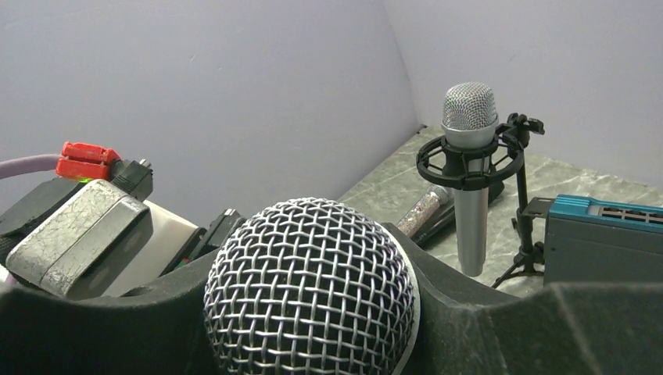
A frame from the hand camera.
What is the fingertip distance to the grey microphone at (311, 291)? Answer in a sentence. Answer: Measured at the fingertips, my distance to the grey microphone at (311, 291) is 79 mm.
